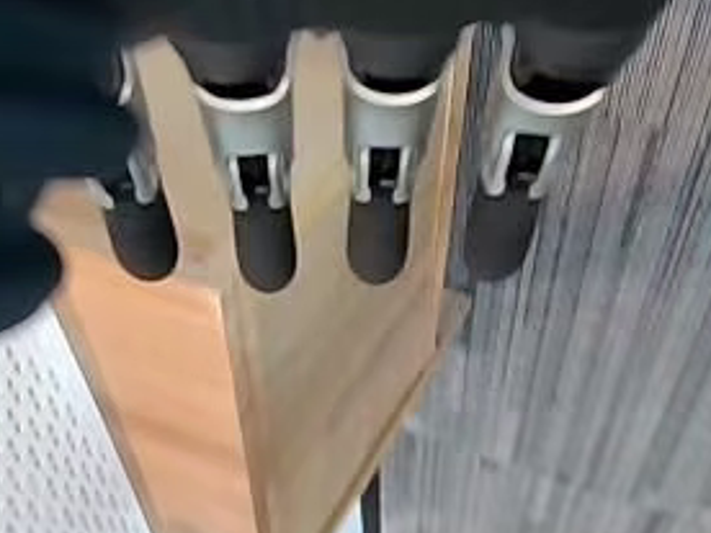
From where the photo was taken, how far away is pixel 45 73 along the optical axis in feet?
0.203

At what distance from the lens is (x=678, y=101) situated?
0.766 metres

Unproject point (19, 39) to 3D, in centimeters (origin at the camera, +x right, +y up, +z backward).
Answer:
(-2.4, 1.6, -5.9)

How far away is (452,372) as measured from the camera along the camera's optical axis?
1.033 meters

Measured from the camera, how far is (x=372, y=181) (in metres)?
0.163

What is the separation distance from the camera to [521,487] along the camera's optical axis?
3.639ft

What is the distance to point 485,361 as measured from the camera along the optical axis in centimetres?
101.0

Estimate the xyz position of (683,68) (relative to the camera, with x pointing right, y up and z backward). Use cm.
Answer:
(27.2, 16.0, -74.7)

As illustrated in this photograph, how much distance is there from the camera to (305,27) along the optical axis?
0.271ft

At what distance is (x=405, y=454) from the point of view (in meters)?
1.146

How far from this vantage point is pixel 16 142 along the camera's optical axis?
6.1 centimetres

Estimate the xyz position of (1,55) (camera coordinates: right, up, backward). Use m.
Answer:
(-0.025, 0.014, -0.058)
